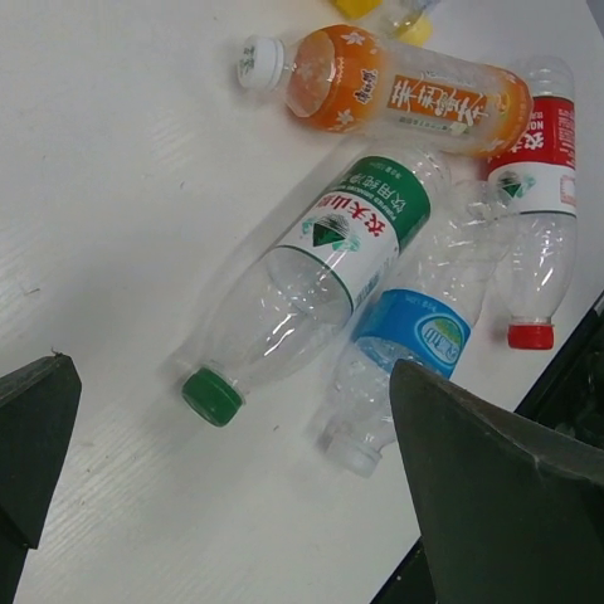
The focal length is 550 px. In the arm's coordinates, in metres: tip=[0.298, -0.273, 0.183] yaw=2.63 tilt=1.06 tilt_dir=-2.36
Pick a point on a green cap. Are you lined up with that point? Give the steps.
Green cap: at (213, 399)
Spot straight below the gripper: (105, 367)
Error right in the picture ≈ 0.049 m
Error up in the picture ≈ -0.017 m
Picture right, in the arm's axes = (cos(yaw), sin(yaw)) = (cos(2.63), sin(2.63)) = (-0.872, 0.490)
Picture up, in the arm's axes = (-sin(yaw), cos(yaw)) = (-0.490, -0.872)
Move = error right × picture right + error up × picture up = 0.049 × (-0.872, 0.490) + (-0.017) × (-0.490, -0.872) = (-0.034, 0.039) m
New position = tip + move = (0.298, -0.273) + (-0.034, 0.039) = (0.264, -0.234) m
Length of the move = √((-0.034)² + 0.039²) = 0.052 m
Lined up (within 0.02 m)? 0.052 ≥ 0.02, so no
